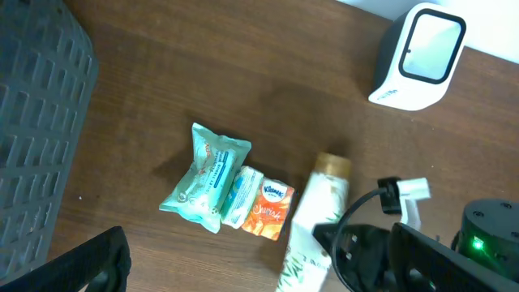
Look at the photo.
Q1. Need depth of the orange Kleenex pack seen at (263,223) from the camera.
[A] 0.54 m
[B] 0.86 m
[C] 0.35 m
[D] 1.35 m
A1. C

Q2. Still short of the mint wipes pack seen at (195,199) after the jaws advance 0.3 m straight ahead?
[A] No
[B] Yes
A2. A

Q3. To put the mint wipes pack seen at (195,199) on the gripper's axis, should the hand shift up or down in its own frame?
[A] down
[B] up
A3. A

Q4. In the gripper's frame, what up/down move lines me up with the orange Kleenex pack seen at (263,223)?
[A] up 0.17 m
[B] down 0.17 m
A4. B

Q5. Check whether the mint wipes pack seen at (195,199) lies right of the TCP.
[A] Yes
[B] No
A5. B

